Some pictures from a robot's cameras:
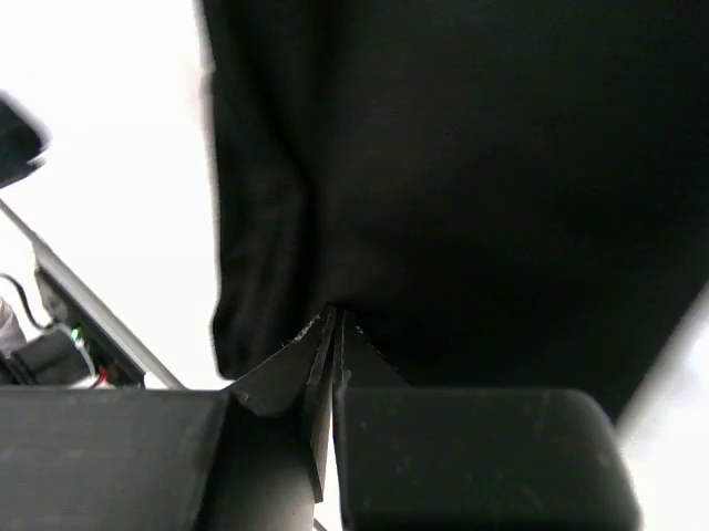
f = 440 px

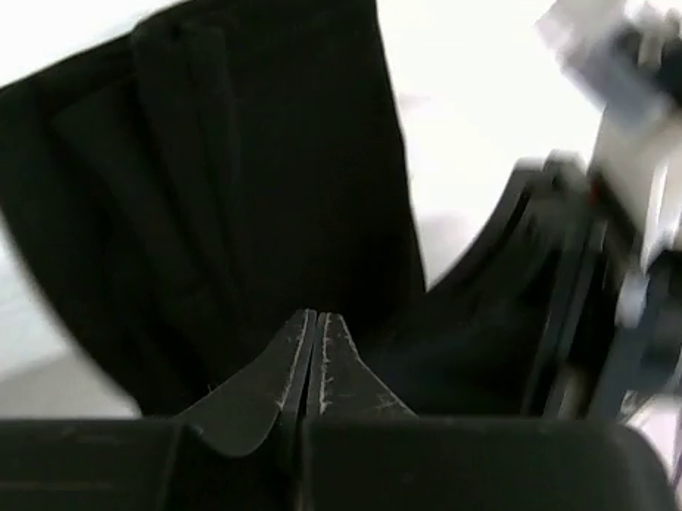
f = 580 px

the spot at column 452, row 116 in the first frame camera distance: 0.118 m
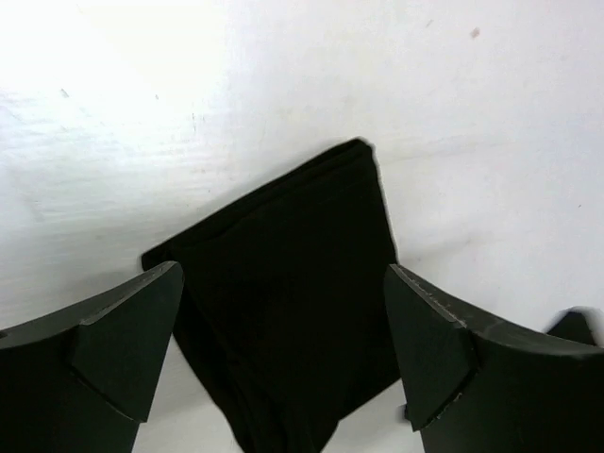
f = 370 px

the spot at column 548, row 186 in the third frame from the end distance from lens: 0.113 m
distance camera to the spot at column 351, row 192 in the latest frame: 0.255 m
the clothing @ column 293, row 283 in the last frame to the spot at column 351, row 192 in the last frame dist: 0.074 m
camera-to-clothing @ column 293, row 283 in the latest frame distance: 0.246 m
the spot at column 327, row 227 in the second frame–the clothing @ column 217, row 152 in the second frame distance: 0.070 m
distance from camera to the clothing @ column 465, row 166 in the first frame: 0.123 m
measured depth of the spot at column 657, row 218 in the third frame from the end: 0.102 m
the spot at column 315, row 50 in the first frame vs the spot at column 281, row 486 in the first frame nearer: the spot at column 281, row 486 in the first frame
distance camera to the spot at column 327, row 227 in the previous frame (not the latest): 0.271 m
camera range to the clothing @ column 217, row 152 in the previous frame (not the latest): 0.220 m
